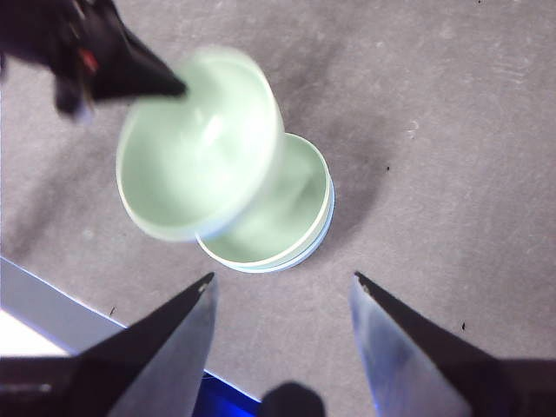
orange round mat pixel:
not in frame
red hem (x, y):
not in the image
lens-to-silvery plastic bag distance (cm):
not in this picture
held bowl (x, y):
<195, 148>
